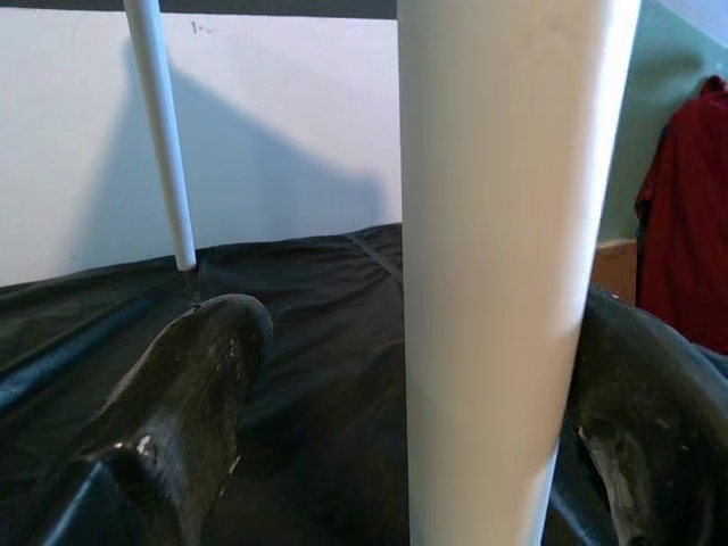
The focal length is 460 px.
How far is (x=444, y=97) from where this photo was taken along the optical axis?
0.211ft

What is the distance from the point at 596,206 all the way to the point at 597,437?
0.037 m

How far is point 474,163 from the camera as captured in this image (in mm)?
65

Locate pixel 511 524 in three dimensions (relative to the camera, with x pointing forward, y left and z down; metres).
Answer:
(0.087, -0.028, 0.049)

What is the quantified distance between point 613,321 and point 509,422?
24 mm

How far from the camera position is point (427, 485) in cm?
9.0

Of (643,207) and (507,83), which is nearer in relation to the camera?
(507,83)

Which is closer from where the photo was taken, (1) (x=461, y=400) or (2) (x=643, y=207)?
(1) (x=461, y=400)

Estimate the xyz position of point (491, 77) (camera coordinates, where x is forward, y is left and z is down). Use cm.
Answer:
(6.0, -1.7, -2.5)

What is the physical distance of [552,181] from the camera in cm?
6.4

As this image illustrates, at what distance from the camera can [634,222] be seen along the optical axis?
99.4cm

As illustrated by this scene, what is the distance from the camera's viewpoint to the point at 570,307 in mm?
73

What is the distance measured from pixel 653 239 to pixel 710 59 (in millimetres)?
385

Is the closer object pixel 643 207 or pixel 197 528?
pixel 197 528

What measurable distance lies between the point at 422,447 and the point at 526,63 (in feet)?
0.224

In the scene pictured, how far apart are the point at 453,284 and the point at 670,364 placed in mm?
32

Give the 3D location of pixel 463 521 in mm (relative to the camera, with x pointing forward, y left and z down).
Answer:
(87, -19, 48)

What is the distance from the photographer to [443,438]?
8.3 centimetres

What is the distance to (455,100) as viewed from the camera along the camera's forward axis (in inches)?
2.51

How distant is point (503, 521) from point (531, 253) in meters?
0.053

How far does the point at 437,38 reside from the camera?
6.3 cm
